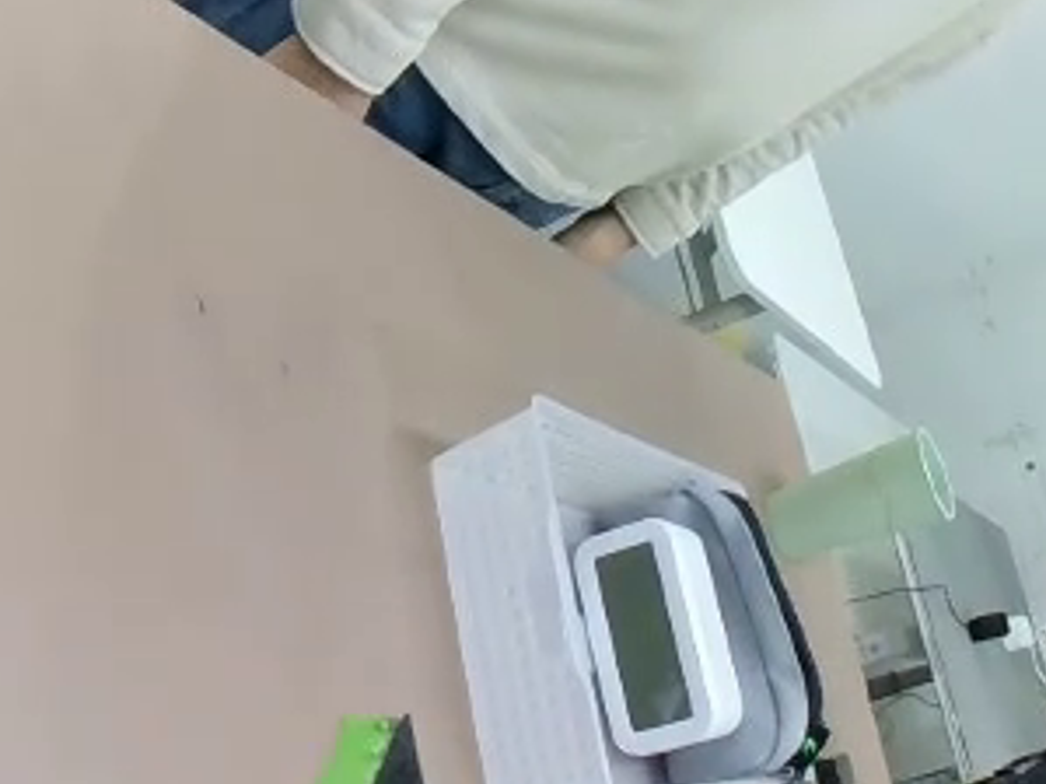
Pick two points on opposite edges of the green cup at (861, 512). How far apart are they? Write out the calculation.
Actual size: about 8.2 cm
Edges: (841, 463), (875, 547)
Apparent size = sqrt((875 - 841)^2 + (547 - 463)^2) = 91 px
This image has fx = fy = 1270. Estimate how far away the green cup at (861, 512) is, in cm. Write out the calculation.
Distance = focal length * actual size / apparent size = 1270 * 8.2 / 91 = 114.4 cm
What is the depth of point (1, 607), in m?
0.382
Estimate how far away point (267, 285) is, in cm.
58.8
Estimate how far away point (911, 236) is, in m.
4.021
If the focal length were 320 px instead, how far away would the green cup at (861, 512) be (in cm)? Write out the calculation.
Distance = focal length * actual size / apparent size = 320 * 8.2 / 91 = 28.8 cm
